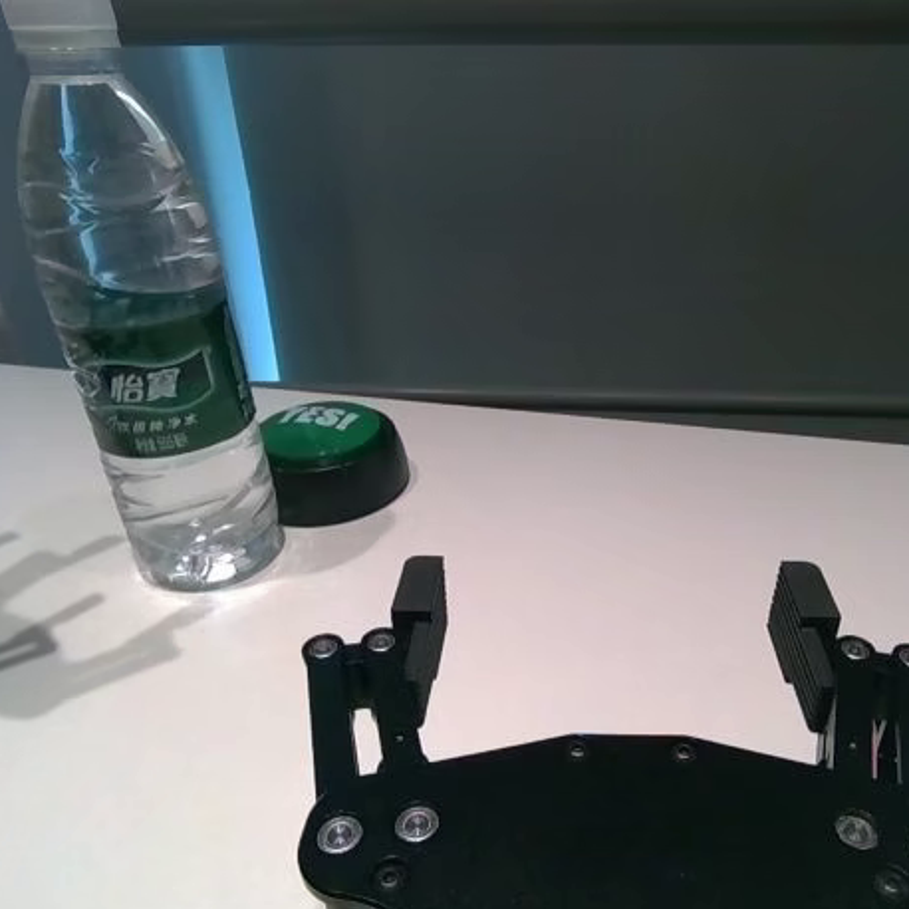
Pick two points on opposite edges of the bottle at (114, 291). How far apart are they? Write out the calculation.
Real size ~ 6.2 cm
Opposite edges: (50, 311), (220, 261)
Size in the image = sqrt((220 - 50)**2 + (311 - 261)**2) = 177 px
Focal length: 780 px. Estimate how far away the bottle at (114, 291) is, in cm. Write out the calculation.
Depth = focal length * real size / size in the image = 780 * 6.2 / 177 = 27.3 cm
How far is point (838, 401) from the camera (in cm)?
82.8
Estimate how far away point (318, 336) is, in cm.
103.3
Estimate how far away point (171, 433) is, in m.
0.305
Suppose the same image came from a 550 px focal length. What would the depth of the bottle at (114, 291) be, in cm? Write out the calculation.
Depth = focal length * real size / size in the image = 550 * 6.2 / 177 = 19.3 cm
